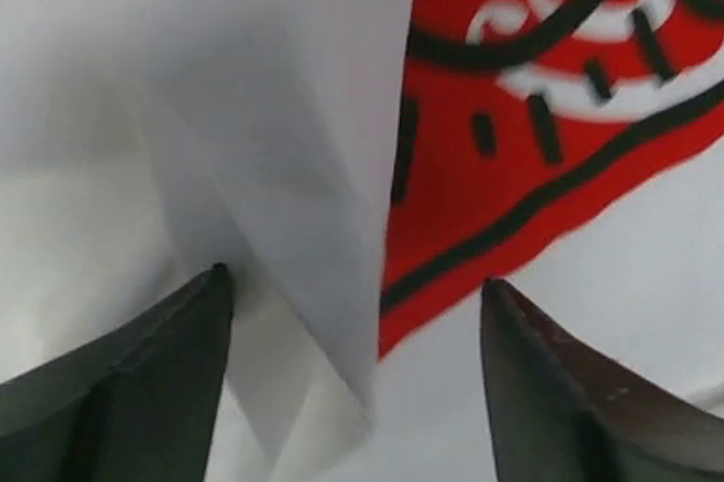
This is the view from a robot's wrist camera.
Q: How far away is the dark strip at 646,40 from the hand's fingertips? Round it. Answer in a sentence.
A: The gap between the jaw tips and the dark strip at 646,40 is about 10 centimetres.
